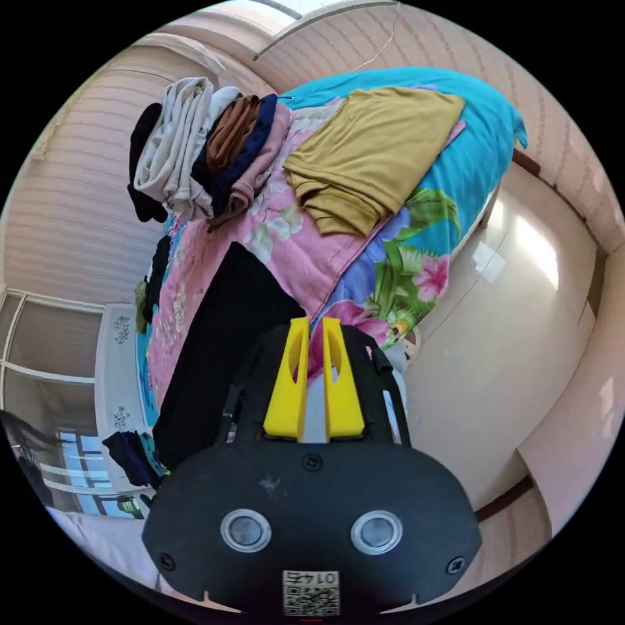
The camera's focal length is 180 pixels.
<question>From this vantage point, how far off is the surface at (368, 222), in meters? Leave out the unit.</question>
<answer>0.208</answer>
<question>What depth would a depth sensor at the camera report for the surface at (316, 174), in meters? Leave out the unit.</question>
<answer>0.254</answer>
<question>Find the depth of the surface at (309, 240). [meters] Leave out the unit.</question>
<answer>0.261</answer>
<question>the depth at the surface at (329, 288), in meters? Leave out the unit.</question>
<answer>0.248</answer>
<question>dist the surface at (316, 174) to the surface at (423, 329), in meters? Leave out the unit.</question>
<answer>0.733</answer>
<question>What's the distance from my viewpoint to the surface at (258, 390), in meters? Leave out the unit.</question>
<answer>0.072</answer>
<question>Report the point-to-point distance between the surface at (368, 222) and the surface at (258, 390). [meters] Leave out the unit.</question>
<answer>0.224</answer>
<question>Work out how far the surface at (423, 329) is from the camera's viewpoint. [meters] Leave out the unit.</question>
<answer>0.719</answer>
